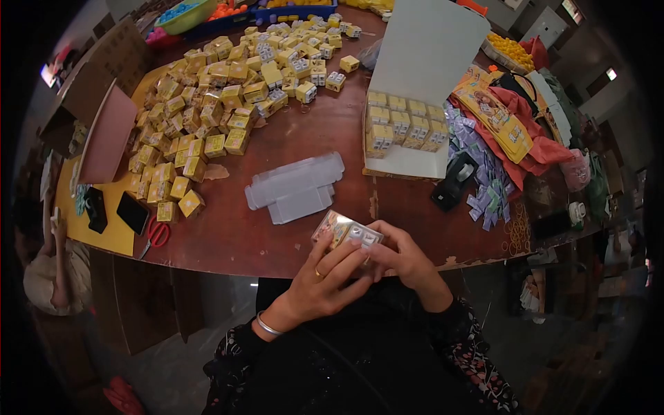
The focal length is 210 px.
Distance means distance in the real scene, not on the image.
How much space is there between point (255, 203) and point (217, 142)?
0.610 feet

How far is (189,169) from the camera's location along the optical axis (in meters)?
0.389

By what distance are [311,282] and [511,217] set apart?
0.640 meters

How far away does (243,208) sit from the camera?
43.4 cm

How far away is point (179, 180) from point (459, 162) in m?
0.681

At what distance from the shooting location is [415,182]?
49.7 centimetres

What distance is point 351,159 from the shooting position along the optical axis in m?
0.488

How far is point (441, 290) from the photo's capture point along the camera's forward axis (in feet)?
0.913

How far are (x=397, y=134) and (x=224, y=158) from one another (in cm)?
42.5

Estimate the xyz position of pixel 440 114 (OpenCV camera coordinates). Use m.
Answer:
(0.266, -0.246, 0.454)

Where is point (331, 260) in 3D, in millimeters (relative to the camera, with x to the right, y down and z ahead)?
(-6, 60, 252)

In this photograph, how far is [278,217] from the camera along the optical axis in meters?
0.413

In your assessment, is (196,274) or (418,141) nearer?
(418,141)

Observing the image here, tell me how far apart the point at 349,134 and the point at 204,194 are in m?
0.385

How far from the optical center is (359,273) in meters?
0.294

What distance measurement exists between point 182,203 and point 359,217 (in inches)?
15.90

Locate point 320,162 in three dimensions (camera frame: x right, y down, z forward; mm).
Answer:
(-33, -103, 443)

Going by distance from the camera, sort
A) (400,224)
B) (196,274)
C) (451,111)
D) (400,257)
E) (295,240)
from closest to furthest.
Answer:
1. (400,257)
2. (295,240)
3. (400,224)
4. (451,111)
5. (196,274)

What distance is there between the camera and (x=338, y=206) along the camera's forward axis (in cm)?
45.1

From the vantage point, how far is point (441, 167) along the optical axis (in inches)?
18.64

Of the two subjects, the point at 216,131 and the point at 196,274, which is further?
the point at 196,274

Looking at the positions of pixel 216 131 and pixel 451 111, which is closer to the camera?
pixel 216 131

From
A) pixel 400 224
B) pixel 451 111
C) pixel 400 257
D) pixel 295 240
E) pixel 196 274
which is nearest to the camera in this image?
pixel 400 257
